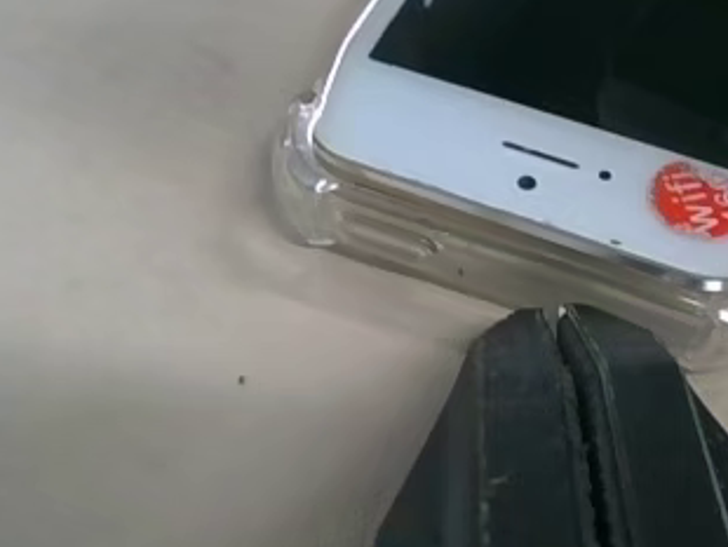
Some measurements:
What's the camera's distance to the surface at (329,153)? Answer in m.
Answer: 0.103 m or so.
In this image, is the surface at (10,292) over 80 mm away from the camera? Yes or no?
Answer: Yes.
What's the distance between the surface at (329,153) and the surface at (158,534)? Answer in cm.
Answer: The distance is about 4.3 cm.
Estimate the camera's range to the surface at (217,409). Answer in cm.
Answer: 10.1 cm or so.
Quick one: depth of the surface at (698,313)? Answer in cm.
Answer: Around 10.0 cm.
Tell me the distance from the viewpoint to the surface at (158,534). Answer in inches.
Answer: I'd say 3.7 in.
